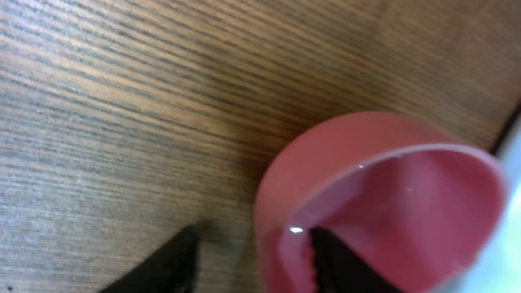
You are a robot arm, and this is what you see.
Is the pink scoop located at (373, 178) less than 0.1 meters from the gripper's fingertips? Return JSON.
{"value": true}
